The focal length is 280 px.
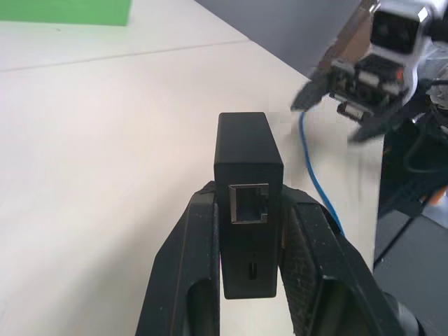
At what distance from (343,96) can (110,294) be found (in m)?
0.256

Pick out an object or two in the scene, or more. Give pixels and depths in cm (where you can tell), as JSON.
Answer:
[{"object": "cable", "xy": [319, 190]}, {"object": "box", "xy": [246, 150], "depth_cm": 8.5}]

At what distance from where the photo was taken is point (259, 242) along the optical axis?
84 mm

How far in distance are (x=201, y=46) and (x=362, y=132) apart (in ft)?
1.137

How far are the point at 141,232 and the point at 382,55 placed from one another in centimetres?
25.5

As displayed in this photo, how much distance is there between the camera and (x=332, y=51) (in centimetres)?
84.7

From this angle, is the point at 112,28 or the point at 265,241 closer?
the point at 265,241

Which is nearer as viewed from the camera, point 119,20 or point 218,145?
point 218,145

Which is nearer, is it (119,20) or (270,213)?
(270,213)

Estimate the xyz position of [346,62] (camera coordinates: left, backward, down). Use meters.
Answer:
(-0.119, -0.267, -0.104)

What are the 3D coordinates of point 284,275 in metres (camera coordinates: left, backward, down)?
(-0.017, -0.080, 0.031)

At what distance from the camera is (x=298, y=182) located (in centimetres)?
32.4

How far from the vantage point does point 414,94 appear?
0.266 metres

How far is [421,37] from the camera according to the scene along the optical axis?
0.220 meters

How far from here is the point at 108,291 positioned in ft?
0.538

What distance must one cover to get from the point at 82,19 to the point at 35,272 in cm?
34.5

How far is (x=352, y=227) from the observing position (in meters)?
0.311

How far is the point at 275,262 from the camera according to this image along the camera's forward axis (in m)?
0.088
